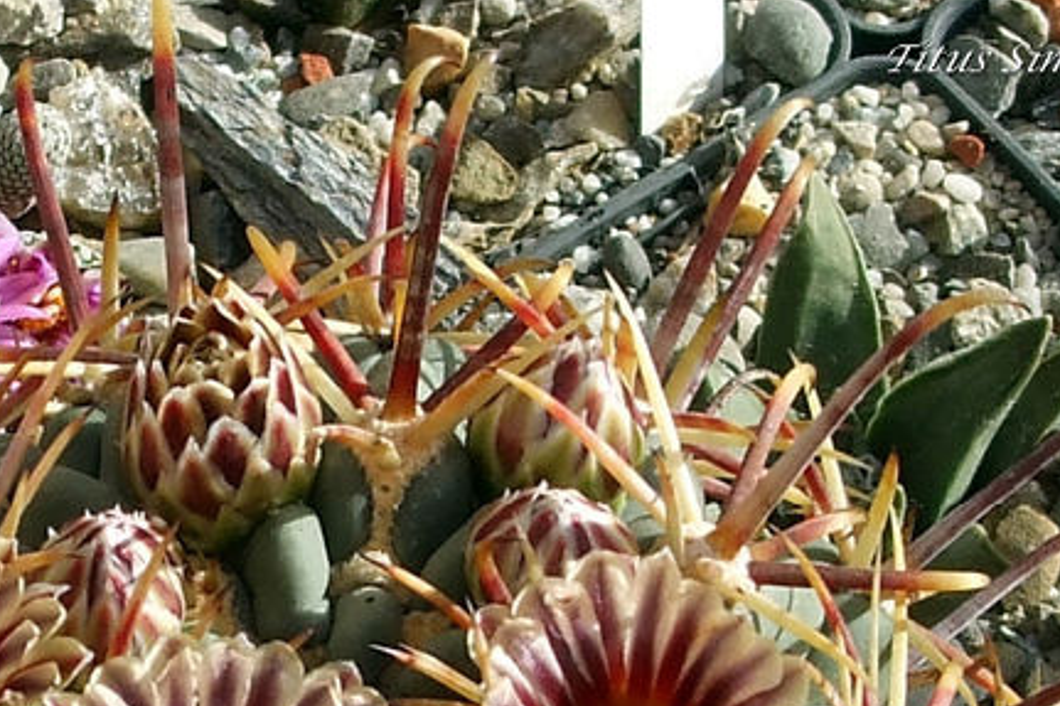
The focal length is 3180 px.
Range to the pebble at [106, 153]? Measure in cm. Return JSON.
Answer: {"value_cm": 51.1}
